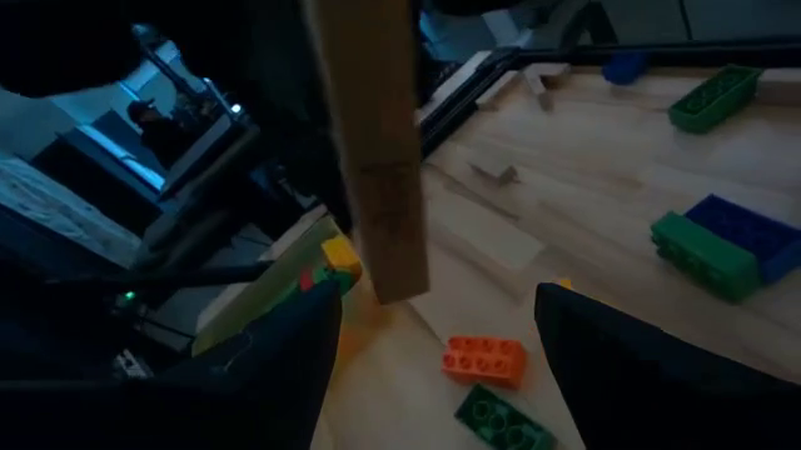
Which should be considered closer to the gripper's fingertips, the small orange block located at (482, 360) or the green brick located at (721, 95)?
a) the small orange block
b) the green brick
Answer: a) the small orange block
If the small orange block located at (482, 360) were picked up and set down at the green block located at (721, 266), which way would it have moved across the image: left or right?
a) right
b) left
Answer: a) right
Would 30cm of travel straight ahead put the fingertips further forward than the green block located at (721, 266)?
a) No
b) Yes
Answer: b) Yes
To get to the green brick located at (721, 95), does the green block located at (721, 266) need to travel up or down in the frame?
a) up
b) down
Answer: a) up
